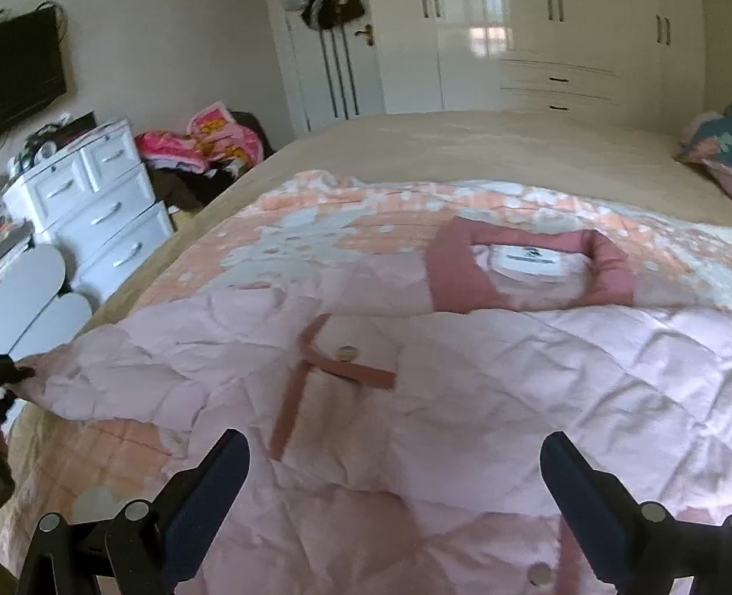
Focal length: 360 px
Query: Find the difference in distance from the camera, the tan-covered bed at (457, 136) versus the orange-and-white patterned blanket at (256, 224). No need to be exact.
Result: approx. 15 inches
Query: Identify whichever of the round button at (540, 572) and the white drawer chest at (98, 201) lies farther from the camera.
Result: the white drawer chest
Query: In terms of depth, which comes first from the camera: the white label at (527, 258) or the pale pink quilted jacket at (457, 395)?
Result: the pale pink quilted jacket
